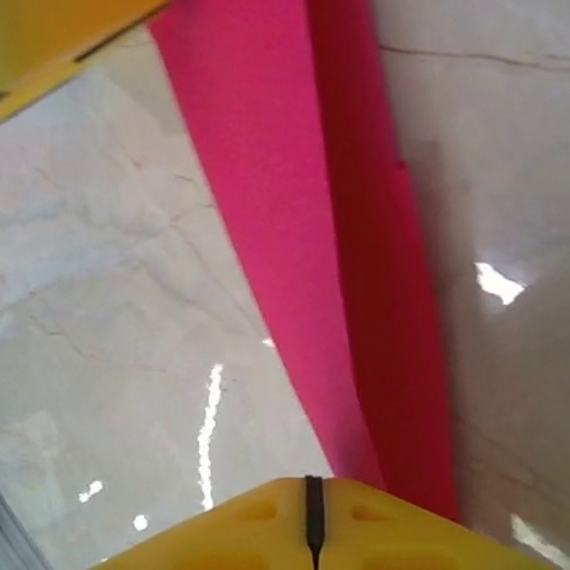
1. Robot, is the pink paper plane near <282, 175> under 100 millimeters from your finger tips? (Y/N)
Y
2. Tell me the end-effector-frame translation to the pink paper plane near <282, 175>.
left: 5 millimeters, then up: 44 millimeters, then forward: 24 millimeters
